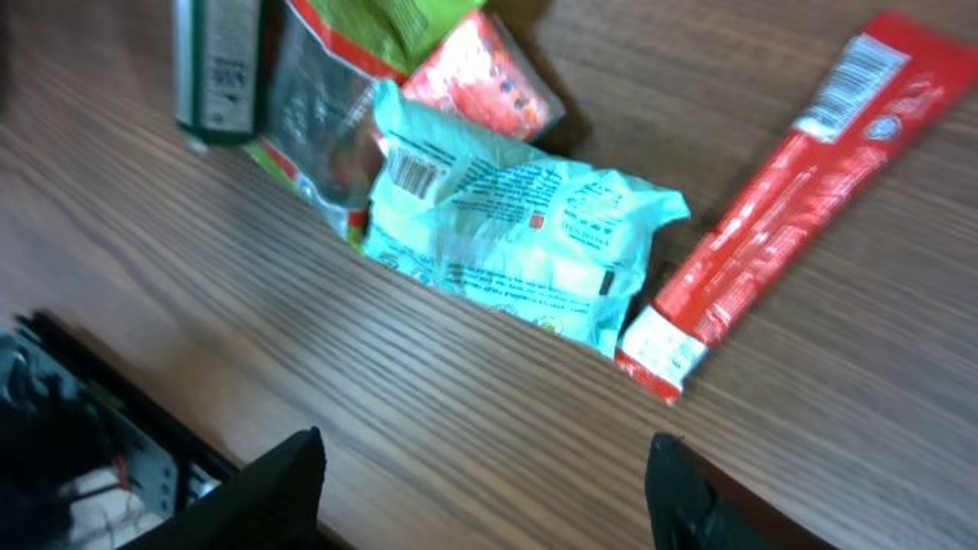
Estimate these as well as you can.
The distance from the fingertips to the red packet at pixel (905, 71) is 0.179 m.
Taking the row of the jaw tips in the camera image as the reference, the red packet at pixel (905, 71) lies above it.
